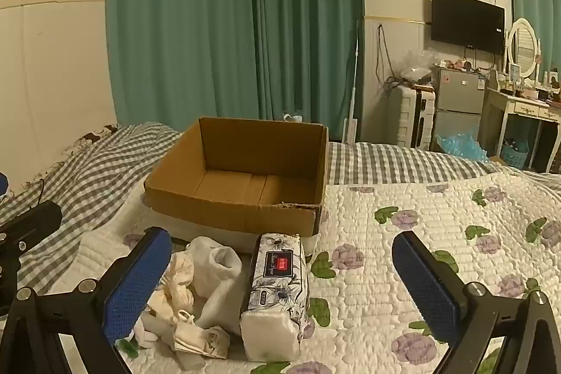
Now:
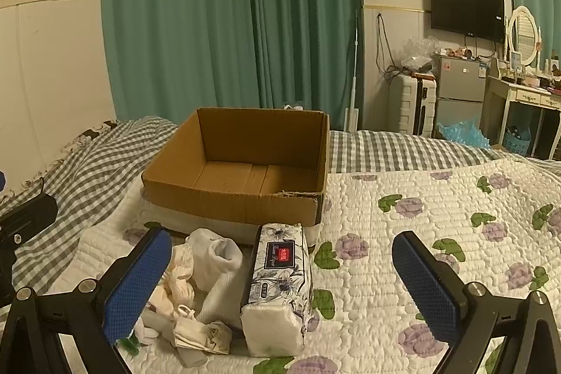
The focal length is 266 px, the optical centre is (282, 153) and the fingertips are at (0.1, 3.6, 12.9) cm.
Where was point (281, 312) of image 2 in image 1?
[279, 319]
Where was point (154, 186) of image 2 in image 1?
[155, 193]
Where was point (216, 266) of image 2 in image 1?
[216, 273]
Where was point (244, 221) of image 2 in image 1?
[243, 230]
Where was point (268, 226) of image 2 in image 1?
[267, 236]
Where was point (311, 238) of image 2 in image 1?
[309, 248]
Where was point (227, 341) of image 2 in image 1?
[225, 346]
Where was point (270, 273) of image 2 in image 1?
[269, 281]
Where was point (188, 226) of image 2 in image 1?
[188, 234]
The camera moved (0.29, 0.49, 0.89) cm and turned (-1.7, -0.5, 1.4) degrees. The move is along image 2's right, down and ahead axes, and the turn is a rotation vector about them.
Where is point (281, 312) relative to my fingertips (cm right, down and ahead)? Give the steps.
Match in image 1: (279, 319)
Lens distortion: too large to triangulate
Depth ≈ 17.0 cm
Right of the camera ≈ -0.1 cm
Down from the camera ≈ 11.7 cm
From the fingertips = (right, down, depth) − fingertips = (-0.1, 11.7, 17.0) − (0.1, 3.6, 12.9) = (-0.2, 8.1, 4.1) cm
Would closing now pinch that exact spot? no
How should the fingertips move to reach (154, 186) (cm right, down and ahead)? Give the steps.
Match in image 1: (155, 193)
Lens distortion: too large to triangulate
Depth ≈ 28.6 cm
Right of the camera ≈ -15.1 cm
Down from the camera ≈ 3.9 cm
From the fingertips = (right, down, depth) − fingertips = (-15.1, 3.9, 28.6) − (0.1, 3.6, 12.9) = (-15.2, 0.3, 15.7) cm
Would closing now pinch that exact spot? no
